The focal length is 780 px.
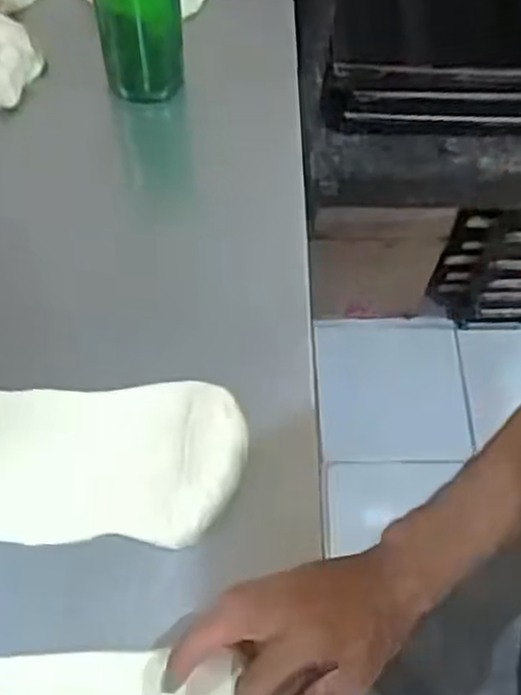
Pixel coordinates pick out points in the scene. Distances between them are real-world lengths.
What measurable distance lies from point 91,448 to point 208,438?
3.49 inches

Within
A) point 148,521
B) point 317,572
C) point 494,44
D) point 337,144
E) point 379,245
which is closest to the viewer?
point 317,572

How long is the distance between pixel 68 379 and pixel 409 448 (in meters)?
0.863

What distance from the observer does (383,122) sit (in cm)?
106.4

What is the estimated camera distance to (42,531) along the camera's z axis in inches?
21.55

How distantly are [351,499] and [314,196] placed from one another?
0.625m

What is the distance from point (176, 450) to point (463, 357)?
1153mm

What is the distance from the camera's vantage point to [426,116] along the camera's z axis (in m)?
1.058

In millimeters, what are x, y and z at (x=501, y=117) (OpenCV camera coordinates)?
(316, -298, 1065)

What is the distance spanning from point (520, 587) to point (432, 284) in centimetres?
104.6

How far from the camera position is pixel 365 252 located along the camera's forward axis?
54.86 inches

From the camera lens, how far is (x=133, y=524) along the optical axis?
549 mm

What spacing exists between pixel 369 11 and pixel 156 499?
599mm

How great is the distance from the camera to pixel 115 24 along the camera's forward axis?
0.693 metres

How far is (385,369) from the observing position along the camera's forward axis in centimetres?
153.3

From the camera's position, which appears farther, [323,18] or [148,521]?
[323,18]

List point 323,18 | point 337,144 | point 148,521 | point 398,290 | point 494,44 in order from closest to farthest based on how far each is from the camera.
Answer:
point 148,521 < point 323,18 < point 494,44 < point 337,144 < point 398,290

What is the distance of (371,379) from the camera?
151.9 cm

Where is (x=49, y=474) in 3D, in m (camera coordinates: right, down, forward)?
(-0.156, 0.095, 0.572)

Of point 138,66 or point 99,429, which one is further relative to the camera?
point 138,66

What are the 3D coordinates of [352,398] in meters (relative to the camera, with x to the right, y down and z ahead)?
(0.173, 0.099, 1.480)

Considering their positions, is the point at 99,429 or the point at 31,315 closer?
the point at 99,429

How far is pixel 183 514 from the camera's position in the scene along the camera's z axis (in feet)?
1.806
